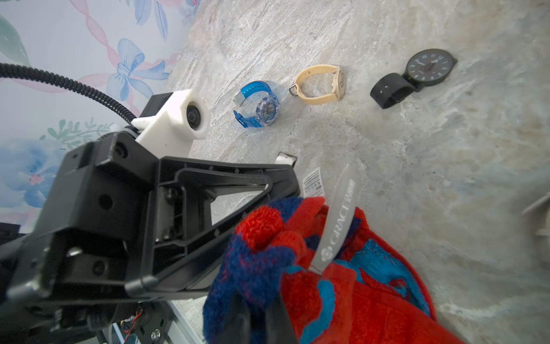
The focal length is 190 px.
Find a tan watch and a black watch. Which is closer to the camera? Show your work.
Tan watch: at (321, 68), depth: about 26.9 cm
Black watch: at (430, 65), depth: about 20.5 cm
Depths: 20.5 < 26.9
Answer: black watch
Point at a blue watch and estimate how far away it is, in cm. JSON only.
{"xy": [268, 106], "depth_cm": 28.3}
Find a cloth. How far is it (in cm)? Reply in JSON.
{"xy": [363, 273], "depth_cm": 18.6}
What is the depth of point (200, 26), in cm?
51.2
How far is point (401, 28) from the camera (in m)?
0.240
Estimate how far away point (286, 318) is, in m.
0.064
